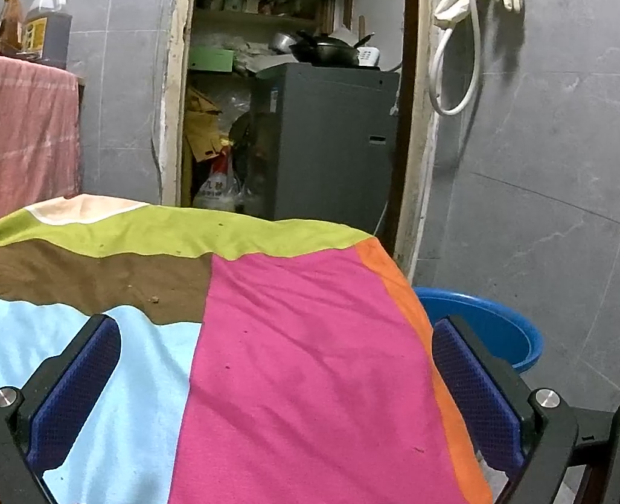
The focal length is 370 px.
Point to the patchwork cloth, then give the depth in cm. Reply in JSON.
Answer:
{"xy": [301, 361], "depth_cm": 24.4}

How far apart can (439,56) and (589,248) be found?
1.910 ft

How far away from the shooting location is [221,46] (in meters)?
1.822

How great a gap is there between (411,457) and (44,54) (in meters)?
0.837

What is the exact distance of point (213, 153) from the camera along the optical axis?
1749 millimetres

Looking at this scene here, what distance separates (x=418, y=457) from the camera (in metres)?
0.180

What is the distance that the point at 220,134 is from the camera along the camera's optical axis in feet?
5.966

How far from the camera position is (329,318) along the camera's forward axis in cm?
30.2

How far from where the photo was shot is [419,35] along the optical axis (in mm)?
935

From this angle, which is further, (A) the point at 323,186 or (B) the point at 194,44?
(B) the point at 194,44

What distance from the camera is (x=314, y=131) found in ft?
4.194

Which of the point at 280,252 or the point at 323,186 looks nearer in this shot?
the point at 280,252

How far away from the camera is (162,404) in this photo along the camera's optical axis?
0.172 m

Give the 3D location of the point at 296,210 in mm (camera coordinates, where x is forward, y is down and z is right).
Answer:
(1365, -151, -49)

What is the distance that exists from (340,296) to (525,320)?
13.50 inches

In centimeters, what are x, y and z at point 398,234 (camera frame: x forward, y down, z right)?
(114.8, -5.1, 28.0)

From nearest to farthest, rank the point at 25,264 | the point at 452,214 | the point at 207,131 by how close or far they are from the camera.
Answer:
the point at 25,264
the point at 452,214
the point at 207,131

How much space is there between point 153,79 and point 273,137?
2.015ft
